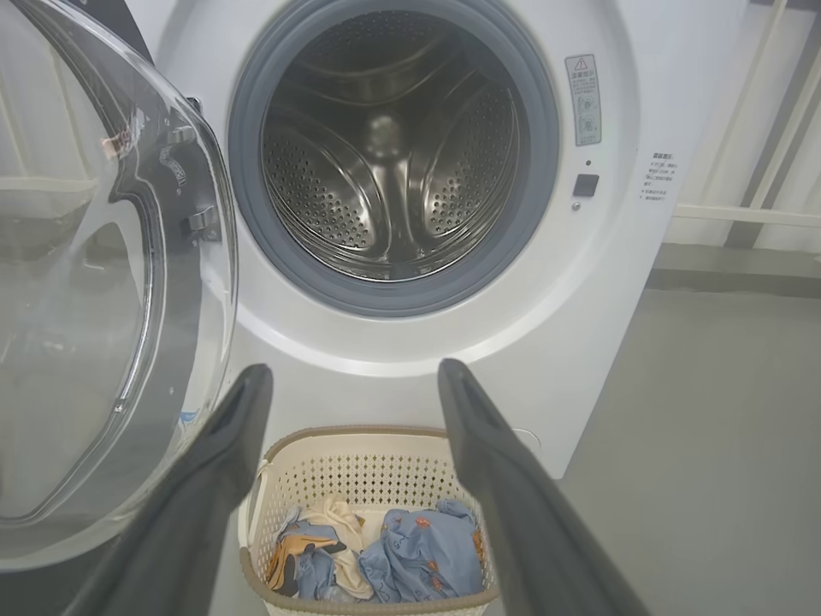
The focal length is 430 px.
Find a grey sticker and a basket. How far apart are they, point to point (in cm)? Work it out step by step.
Grey sticker: at (581, 62), depth ~ 37.3 cm
Basket: at (380, 464), depth ~ 58.6 cm
Difference across the image ~ 47.4 cm
Depth difference = 58.6 - 37.3 = 21.3 cm
Straight-line distance = sqrt(difference across the image**2 + depth difference**2) = sqrt(47.4**2 + 21.3**2) = 52.0 cm
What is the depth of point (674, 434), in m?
0.747
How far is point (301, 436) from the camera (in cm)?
55.6
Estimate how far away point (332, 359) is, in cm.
53.3
